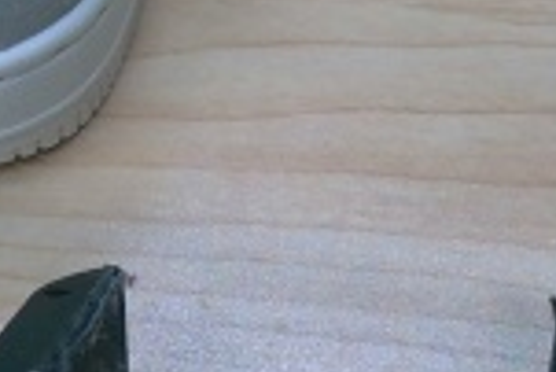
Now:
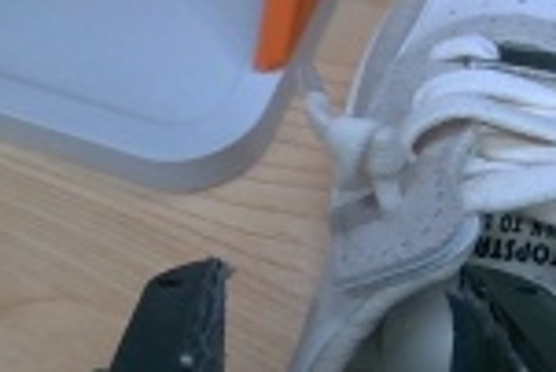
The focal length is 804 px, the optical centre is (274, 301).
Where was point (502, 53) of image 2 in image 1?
out of view
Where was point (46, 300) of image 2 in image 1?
out of view
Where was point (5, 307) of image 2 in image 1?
out of view
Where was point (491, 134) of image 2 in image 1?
out of view
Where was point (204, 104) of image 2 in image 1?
out of view
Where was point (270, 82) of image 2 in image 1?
out of view
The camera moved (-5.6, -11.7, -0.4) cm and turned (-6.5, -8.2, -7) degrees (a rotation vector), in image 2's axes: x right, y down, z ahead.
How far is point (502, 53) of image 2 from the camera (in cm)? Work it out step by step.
In image 1: out of view, so can't triangulate
Estimated depth ≈ 12.5 cm
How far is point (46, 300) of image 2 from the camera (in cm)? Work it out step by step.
In image 1: out of view, so can't triangulate
Estimated depth ≈ 17.4 cm
